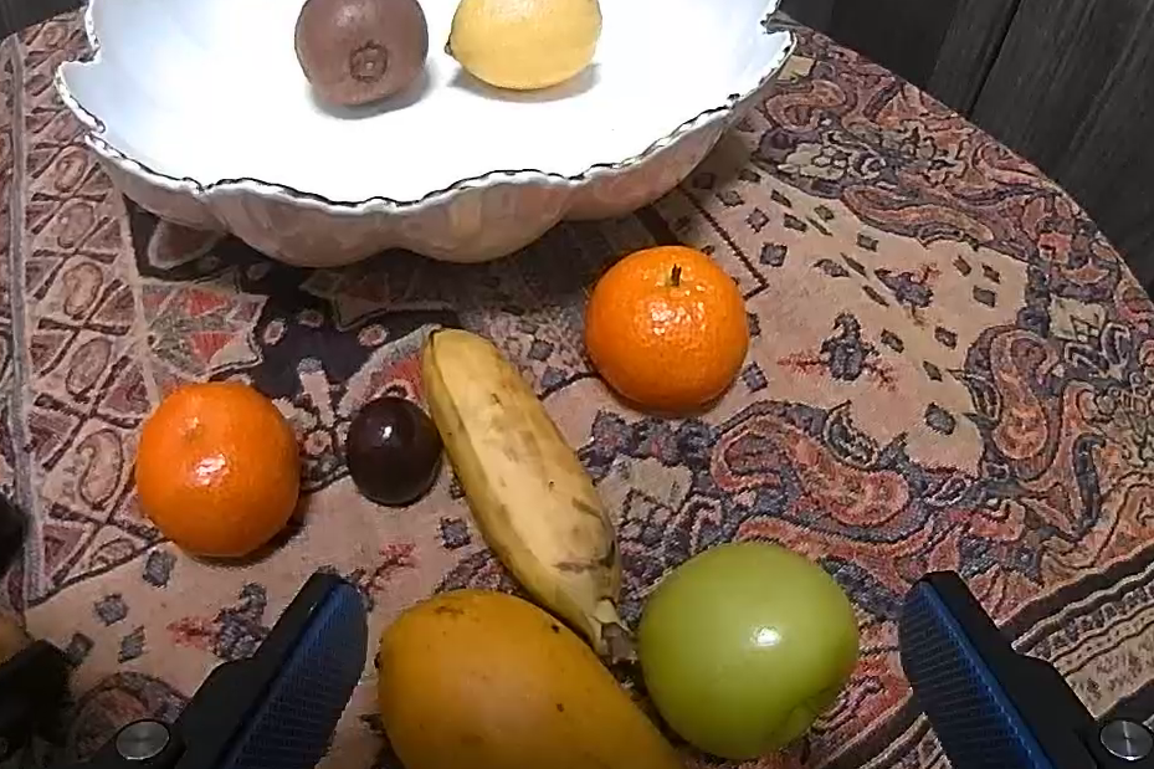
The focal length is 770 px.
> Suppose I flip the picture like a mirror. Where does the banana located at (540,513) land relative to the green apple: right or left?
right
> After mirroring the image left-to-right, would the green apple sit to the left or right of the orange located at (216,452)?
left
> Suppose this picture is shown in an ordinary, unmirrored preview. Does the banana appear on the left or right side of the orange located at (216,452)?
right
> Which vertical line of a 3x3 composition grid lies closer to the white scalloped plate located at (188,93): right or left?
left
